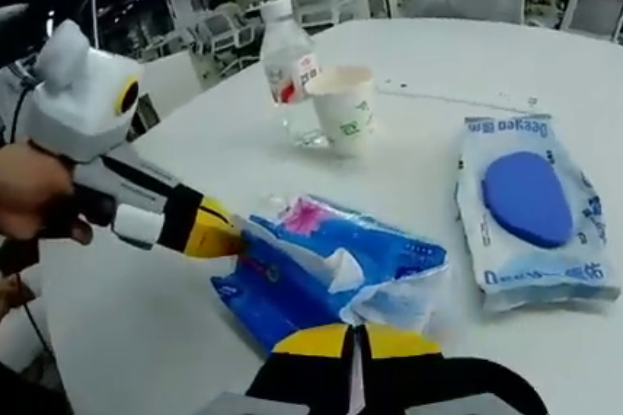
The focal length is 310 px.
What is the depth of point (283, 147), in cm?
38.9
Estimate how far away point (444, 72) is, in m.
0.500
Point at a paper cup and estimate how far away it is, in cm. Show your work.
Location: (342, 89)
Edge pixels: (316, 110), (371, 110)
Apparent size = 371 - 316 = 55 px
Physical size ≈ 5.7 cm
Distance from the camera = focal length * physical size / apparent size = 310 * 5.7 / 55 = 32.1 cm
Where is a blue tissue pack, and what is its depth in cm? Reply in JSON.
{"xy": [530, 206], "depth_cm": 22.4}
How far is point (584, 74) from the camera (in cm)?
43.6
